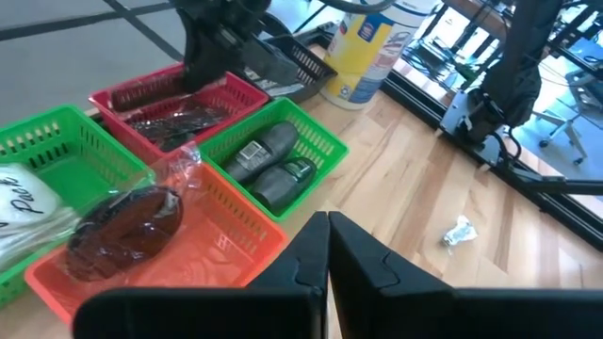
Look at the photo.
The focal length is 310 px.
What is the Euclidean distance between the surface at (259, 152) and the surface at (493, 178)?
About 46.3 cm.
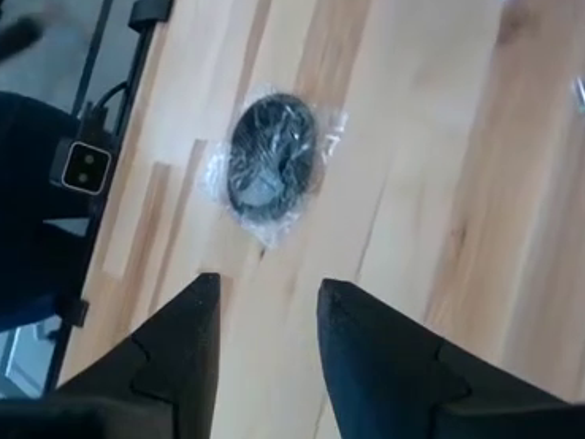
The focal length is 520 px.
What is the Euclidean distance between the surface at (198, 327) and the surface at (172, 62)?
About 43.2 cm.
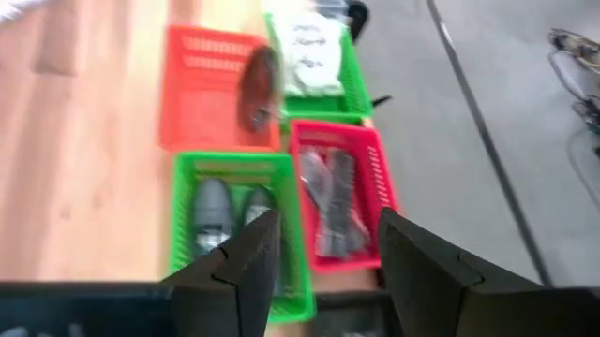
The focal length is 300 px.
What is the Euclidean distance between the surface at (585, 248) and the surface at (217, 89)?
About 213.1 cm.
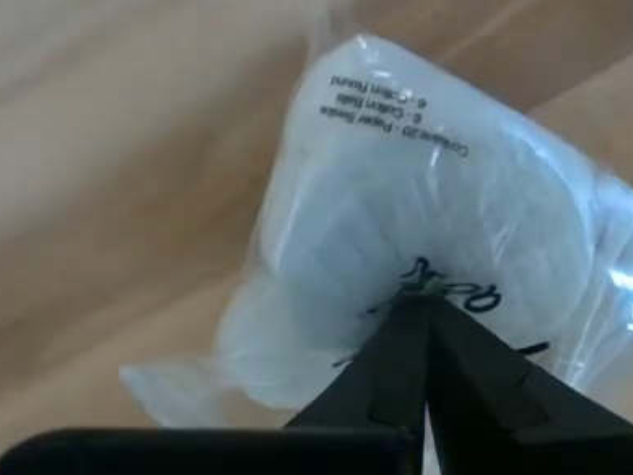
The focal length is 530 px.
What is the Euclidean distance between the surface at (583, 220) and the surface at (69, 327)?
About 10.8 cm.
